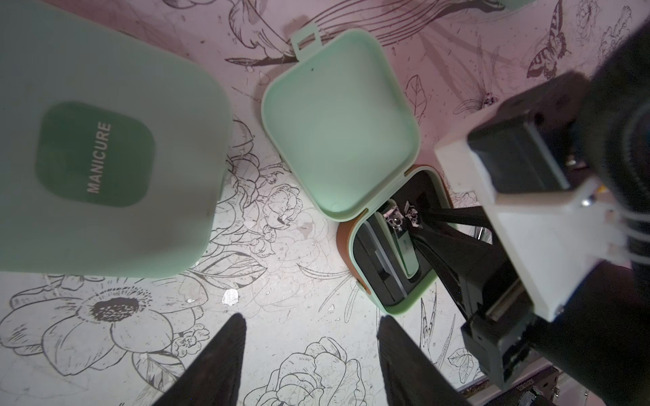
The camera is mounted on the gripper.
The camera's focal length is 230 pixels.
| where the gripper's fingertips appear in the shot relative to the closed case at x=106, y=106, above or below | below |
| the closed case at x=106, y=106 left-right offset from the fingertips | 9 cm to the left |
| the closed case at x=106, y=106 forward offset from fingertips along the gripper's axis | 5 cm |
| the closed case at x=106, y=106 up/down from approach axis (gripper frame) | 8 cm up |
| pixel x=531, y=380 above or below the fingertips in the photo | below |
